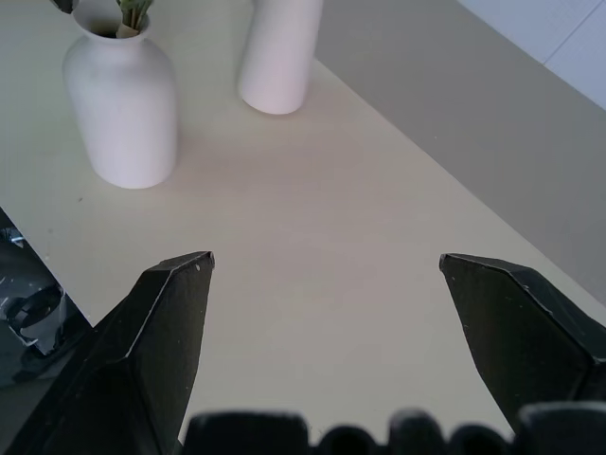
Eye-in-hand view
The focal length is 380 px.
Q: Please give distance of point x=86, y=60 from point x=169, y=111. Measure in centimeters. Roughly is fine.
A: 6
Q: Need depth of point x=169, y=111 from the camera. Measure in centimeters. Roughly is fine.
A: 29
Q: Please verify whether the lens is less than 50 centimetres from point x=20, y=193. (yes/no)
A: yes
